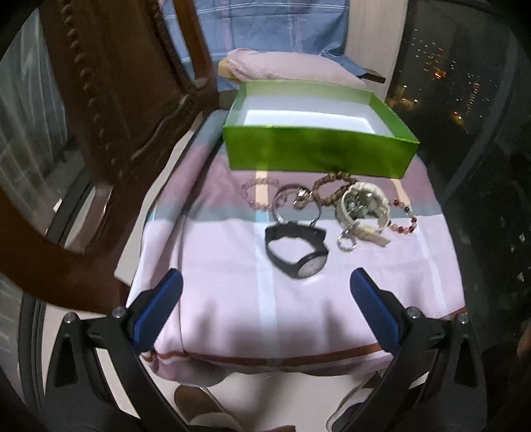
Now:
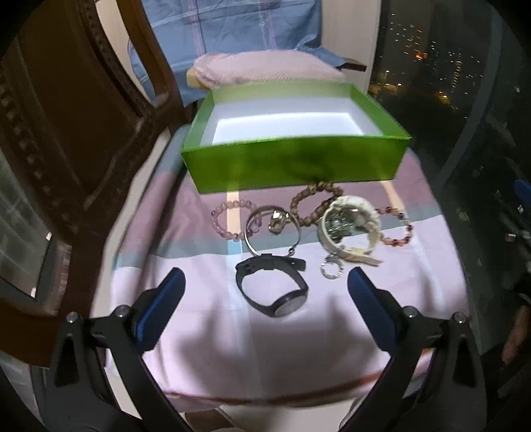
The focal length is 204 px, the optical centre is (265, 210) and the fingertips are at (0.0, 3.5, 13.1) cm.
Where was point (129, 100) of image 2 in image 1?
[177, 76]
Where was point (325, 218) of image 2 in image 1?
[344, 198]
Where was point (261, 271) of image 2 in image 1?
[285, 238]
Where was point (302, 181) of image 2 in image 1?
[323, 169]
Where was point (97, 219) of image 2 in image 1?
[142, 169]
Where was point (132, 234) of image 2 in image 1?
[169, 192]
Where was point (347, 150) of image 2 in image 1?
[363, 147]
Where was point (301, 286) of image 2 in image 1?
[322, 250]
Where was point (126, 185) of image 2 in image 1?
[170, 147]
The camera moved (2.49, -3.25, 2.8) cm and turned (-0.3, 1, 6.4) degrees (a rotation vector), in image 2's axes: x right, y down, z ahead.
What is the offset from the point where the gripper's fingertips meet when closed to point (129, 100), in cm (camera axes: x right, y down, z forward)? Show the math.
In image 1: (177, 76)
Lens distortion: too large to triangulate
Depth ≈ 18.1 cm
Right of the camera ≈ -16.6 cm
Down from the camera ≈ -13.4 cm
From the fingertips = (right, down, depth) − fingertips = (-16.6, -13.4, 18.1) − (0.0, 3.5, 13.1) = (-16.6, -16.9, 5.0) cm
Between the fingers? no
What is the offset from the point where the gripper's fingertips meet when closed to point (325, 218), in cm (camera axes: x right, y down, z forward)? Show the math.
In image 1: (344, 198)
Lens distortion: too large to triangulate
Depth ≈ 19.9 cm
Right of the camera ≈ 6.1 cm
Down from the camera ≈ 0.8 cm
From the fingertips = (right, down, depth) − fingertips = (6.1, 0.8, 19.9) − (0.0, 3.5, 13.1) = (6.1, -2.7, 6.8) cm
Between the fingers? no
